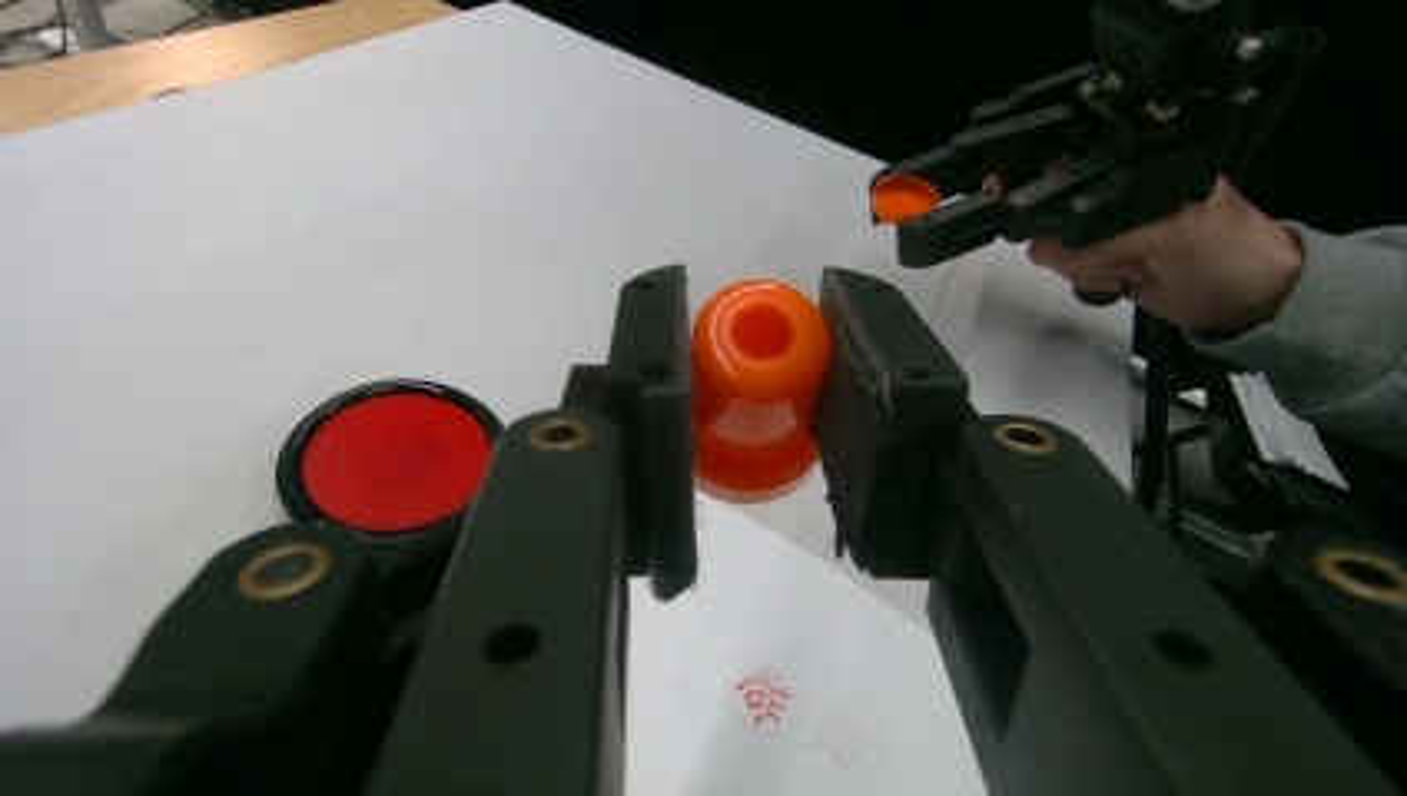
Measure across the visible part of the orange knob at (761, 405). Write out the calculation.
Real size ≈ 3.1 cm
Endpoints: (761, 280), (761, 499)
Size in the image = 499 - 280 = 219 px
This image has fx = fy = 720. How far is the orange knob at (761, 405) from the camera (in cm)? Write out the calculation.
Depth = focal length · real size / size in the image = 720 · 3.1 / 219 = 10.2 cm
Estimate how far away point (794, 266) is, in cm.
37.7
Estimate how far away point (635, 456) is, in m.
0.078
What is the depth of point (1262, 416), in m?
0.801
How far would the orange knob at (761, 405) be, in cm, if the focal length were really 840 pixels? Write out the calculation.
Depth = focal length · real size / size in the image = 840 · 3.1 / 219 = 11.9 cm
